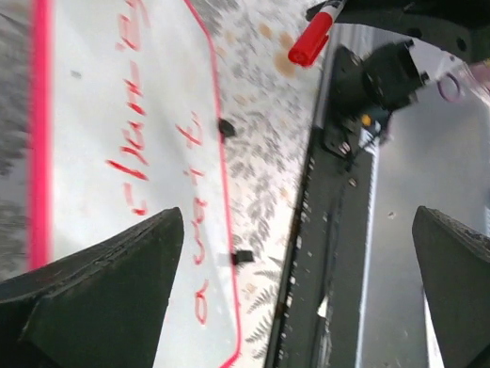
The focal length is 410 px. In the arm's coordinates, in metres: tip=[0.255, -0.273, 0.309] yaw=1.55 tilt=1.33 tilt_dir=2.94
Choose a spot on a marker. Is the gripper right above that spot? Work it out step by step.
Marker: at (304, 52)
Going straight down, the gripper lands at: (104, 287)
Gap right in the image ≈ 0.015 m
Gap up in the image ≈ 0.094 m
Image right, in the arm's axes = (cos(yaw), sin(yaw)) = (cos(1.55), sin(1.55)) = (0.021, 1.000)
Image up, in the arm's axes = (-sin(yaw), cos(yaw)) = (-1.000, 0.021)
Move = gap right × image right + gap up × image up = 0.015 × (0.021, 1.000) + 0.094 × (-1.000, 0.021) = (-0.094, 0.017) m
Target = tip + move = (0.255, -0.273) + (-0.094, 0.017) = (0.161, -0.256) m
Length of the move = √((-0.094)² + 0.017²) = 0.096 m
Lined up (within 0.02 m)? 0.096 ≥ 0.02, so no
